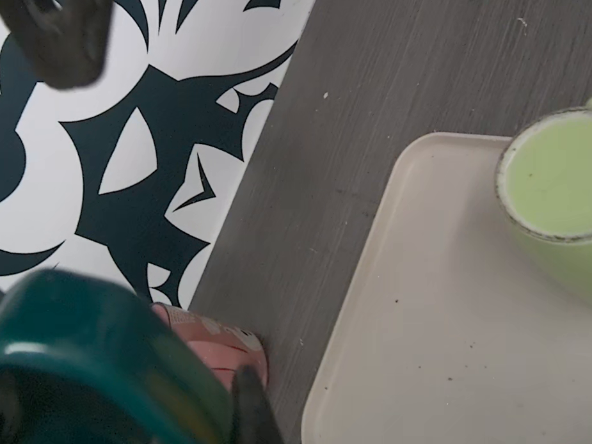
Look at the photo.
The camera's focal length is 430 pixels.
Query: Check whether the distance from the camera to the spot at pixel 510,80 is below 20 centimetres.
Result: No.
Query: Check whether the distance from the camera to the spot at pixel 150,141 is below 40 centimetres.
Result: No.
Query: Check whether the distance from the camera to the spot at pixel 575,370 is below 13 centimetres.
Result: No.
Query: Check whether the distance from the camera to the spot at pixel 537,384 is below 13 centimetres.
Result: No.
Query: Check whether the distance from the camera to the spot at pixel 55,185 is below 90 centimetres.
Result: Yes.
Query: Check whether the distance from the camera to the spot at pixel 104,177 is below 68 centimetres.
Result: Yes.
